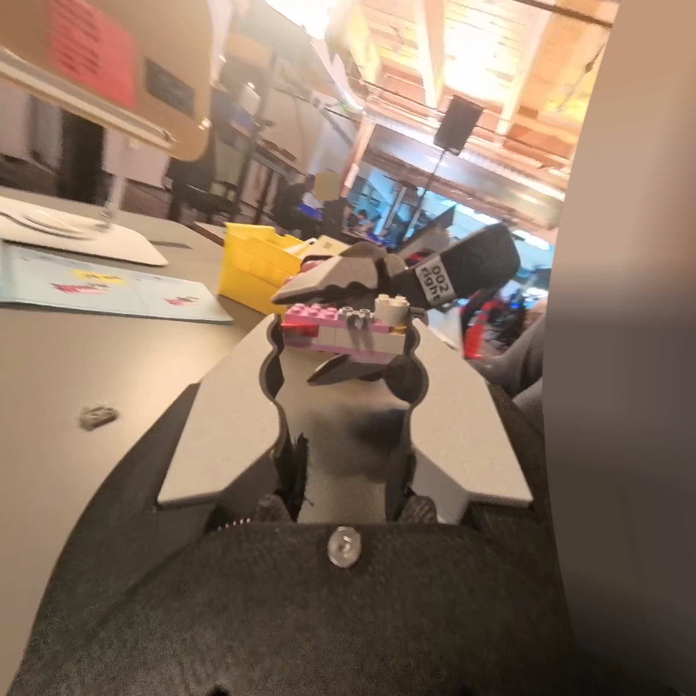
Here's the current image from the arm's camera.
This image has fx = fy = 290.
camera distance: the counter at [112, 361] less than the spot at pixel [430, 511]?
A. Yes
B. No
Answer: B. No
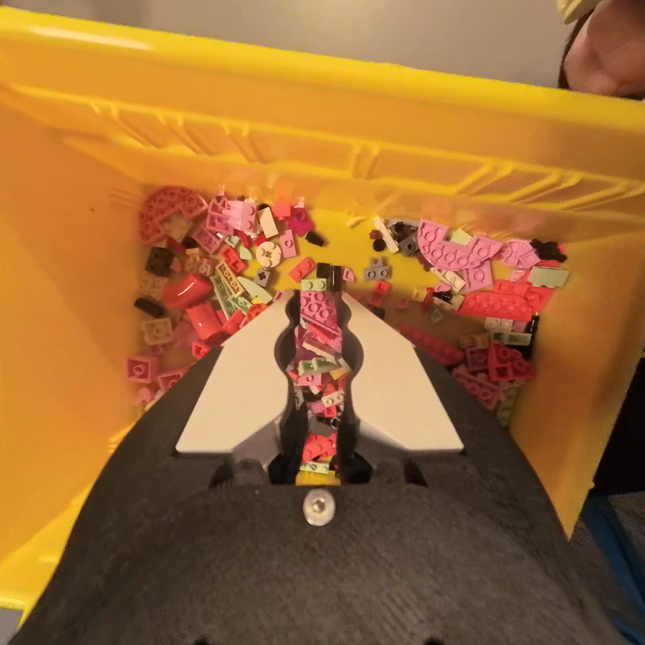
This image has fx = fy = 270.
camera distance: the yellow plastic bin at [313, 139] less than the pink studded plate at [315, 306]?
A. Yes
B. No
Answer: A. Yes
